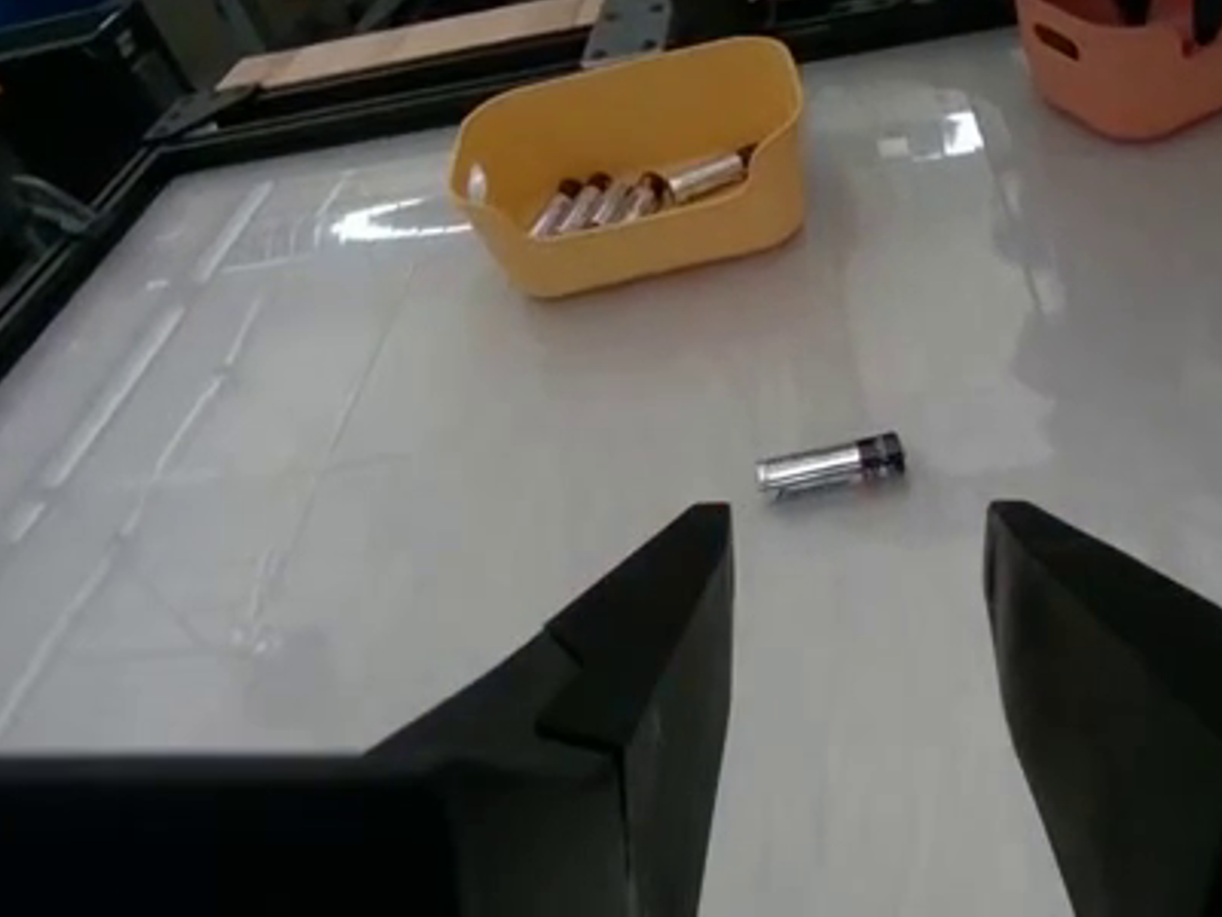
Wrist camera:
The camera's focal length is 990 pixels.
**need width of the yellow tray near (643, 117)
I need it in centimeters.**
14.2

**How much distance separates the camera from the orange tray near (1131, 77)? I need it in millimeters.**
414

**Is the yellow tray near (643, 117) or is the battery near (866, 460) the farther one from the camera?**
yellow tray

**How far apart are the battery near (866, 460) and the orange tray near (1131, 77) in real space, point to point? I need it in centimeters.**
21.6

